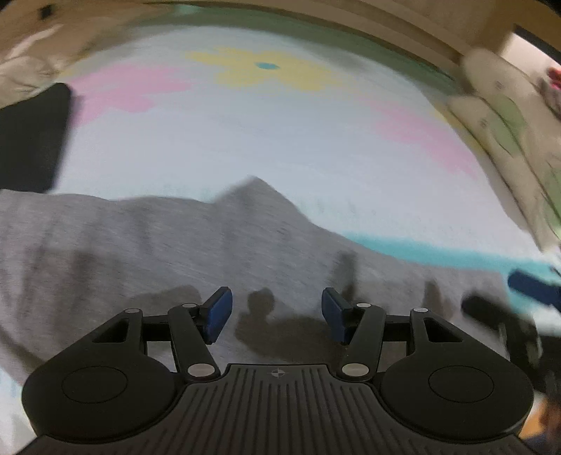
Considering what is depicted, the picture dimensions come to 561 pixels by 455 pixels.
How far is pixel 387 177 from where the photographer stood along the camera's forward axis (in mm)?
332

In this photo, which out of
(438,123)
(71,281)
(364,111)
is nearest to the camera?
(71,281)

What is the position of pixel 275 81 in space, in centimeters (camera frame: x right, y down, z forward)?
(-1.4, -28.8, 41.7)

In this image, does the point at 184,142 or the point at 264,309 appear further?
the point at 184,142

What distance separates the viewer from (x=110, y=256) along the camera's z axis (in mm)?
156

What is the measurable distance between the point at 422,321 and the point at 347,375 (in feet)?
0.140

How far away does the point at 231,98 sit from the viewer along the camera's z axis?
0.351m

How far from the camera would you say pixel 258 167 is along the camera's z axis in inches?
11.02

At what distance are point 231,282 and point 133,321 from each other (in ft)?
0.332

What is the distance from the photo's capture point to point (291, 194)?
0.268 meters

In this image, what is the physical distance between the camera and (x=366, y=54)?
0.702m

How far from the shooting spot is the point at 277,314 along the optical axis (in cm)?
18.3

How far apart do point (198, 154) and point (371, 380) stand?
0.274m

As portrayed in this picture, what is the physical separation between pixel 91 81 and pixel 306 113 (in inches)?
15.92

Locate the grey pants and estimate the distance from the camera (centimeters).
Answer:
[158,245], 17.6 centimeters

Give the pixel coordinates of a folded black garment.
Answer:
(32, 140)

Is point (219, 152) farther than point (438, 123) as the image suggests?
No

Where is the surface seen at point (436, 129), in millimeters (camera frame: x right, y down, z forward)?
(357, -260, 502)

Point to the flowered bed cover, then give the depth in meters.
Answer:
(281, 140), 0.316 meters

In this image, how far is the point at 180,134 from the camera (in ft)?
0.932
